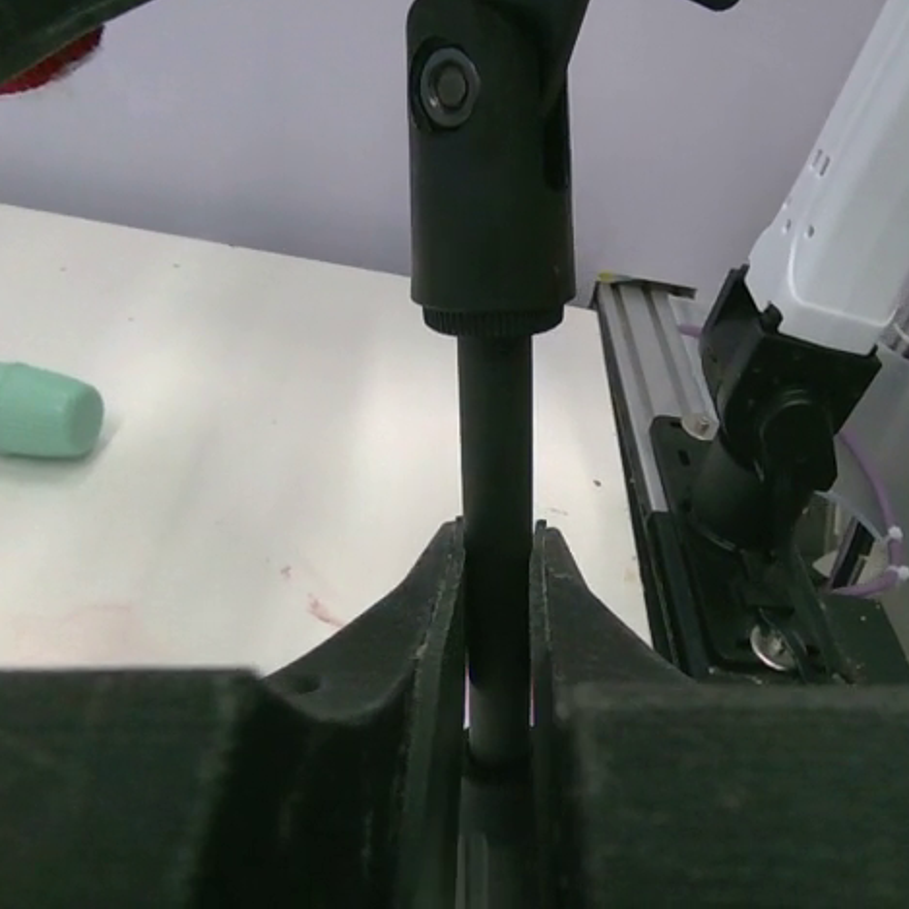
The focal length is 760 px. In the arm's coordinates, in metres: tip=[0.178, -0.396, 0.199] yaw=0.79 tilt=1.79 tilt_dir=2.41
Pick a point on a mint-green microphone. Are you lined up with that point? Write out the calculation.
Mint-green microphone: at (20, 409)
Going straight down, the gripper lands at: (503, 548)
Error right in the image ≈ -0.218 m
Error up in the image ≈ 0.190 m
Image right, in the arm's axes = (cos(yaw), sin(yaw)) = (cos(0.79), sin(0.79)) = (0.704, 0.710)
Image up, in the arm's axes = (-sin(yaw), cos(yaw)) = (-0.710, 0.704)
Move = error right · image right + error up · image up = -0.218 · (0.704, 0.710) + 0.190 · (-0.710, 0.704) = (-0.288, -0.021) m
Target = tip + move = (0.178, -0.396) + (-0.288, -0.021) = (-0.110, -0.417) m
Length of the move = √((-0.288)² + (-0.021)²) = 0.289 m
Lined up (within 0.02 m)? 0.289 ≥ 0.02, so no
